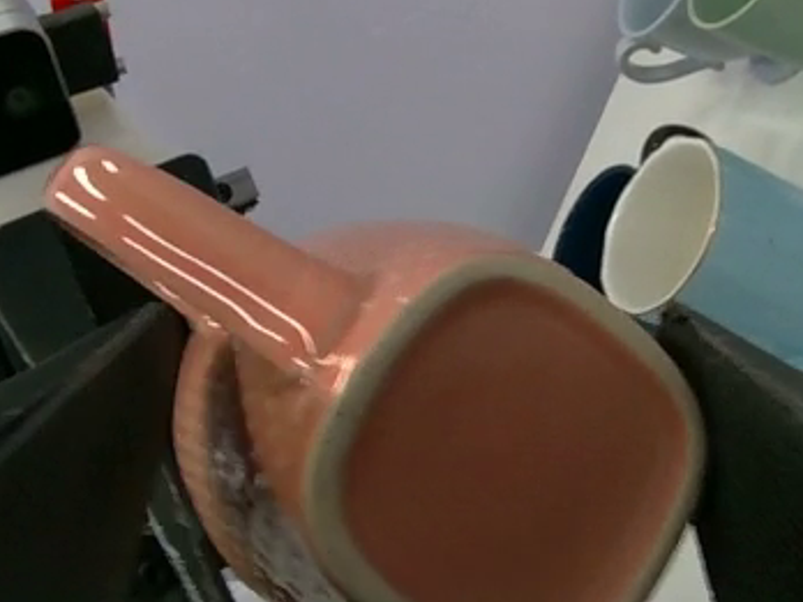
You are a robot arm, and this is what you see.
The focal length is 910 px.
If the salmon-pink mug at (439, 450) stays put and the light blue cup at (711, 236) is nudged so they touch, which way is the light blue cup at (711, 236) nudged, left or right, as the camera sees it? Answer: Left.
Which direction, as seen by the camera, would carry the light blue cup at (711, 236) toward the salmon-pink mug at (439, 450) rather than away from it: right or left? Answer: Left.
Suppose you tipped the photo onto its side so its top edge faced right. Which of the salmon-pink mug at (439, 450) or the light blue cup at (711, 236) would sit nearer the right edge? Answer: The light blue cup.
